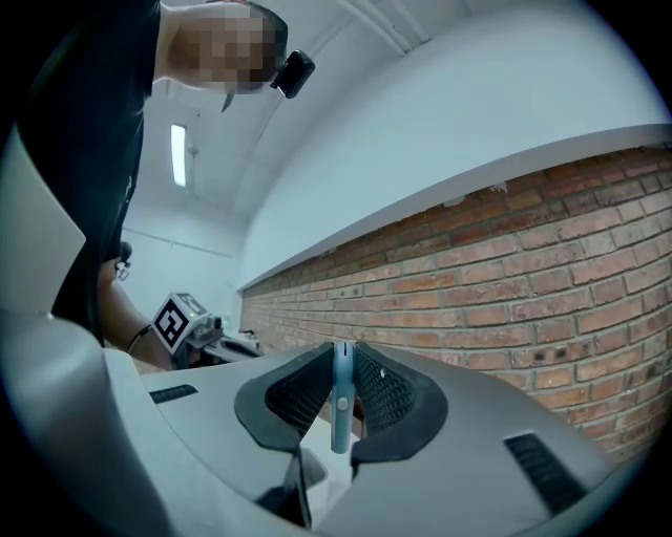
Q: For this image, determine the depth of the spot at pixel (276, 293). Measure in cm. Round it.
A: 138 cm.
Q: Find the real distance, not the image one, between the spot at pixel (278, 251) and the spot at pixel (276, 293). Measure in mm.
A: 446 mm.
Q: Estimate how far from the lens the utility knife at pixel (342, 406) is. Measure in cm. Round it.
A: 10 cm.
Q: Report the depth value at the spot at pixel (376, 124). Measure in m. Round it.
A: 0.60 m.
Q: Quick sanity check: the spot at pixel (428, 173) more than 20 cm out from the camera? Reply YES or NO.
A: YES.
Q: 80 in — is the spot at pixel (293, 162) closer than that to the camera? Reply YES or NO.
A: YES.
